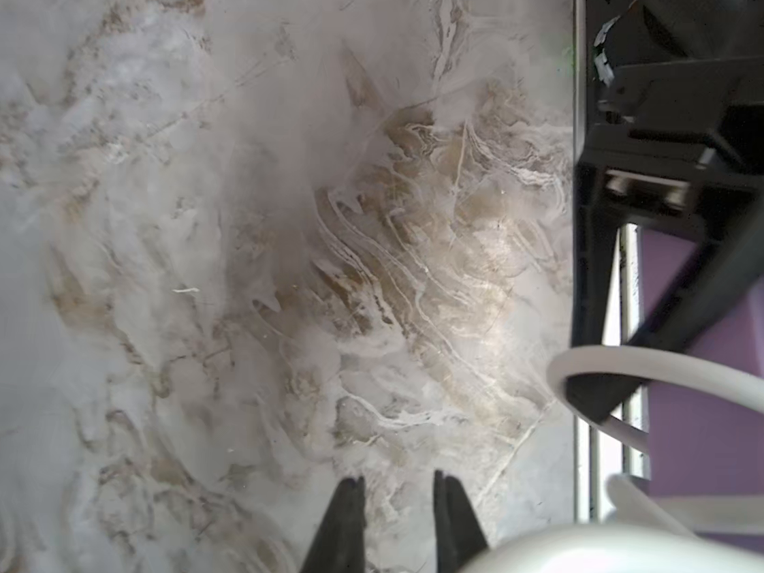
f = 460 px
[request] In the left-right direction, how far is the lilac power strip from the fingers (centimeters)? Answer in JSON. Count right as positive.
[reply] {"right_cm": 8.0}
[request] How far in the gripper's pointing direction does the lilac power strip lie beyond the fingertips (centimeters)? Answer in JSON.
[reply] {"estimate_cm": 1.8}
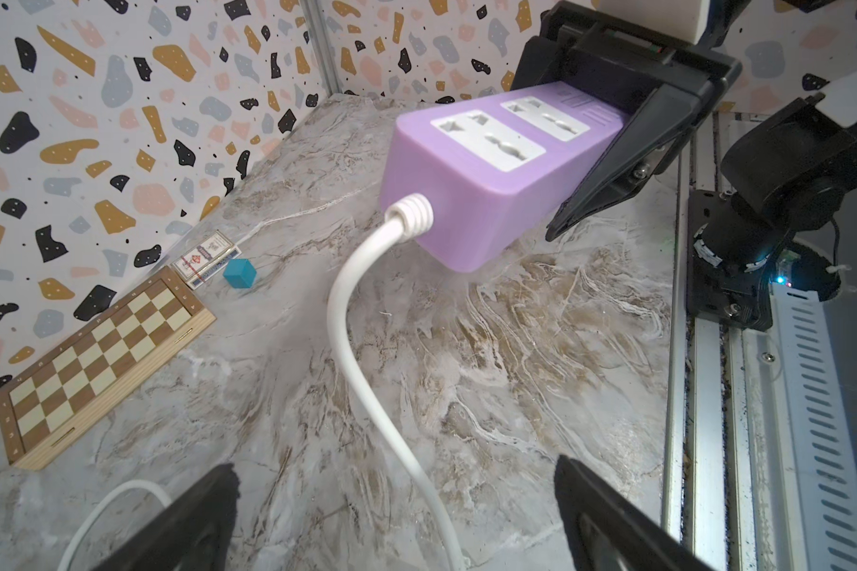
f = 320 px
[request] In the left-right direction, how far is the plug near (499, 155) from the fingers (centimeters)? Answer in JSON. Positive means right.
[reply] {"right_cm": 3.5}
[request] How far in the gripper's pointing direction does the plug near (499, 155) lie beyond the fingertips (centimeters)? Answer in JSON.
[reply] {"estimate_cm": 5.6}
